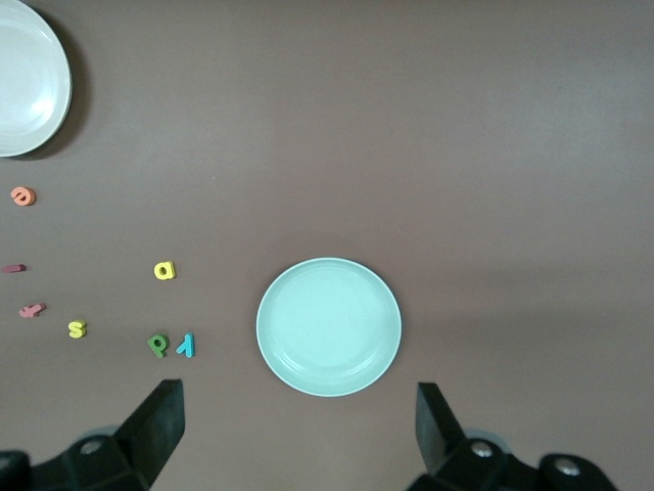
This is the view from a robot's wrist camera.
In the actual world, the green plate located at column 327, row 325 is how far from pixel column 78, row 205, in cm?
Approximately 38.8 cm.

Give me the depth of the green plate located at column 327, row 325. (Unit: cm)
I'd estimate 56.0 cm.

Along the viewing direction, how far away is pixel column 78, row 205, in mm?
About 549 mm from the camera.

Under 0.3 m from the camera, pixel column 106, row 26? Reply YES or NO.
NO.

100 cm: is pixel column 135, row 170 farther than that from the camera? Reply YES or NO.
NO.

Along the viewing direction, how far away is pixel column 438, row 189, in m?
Maybe 0.533 m.

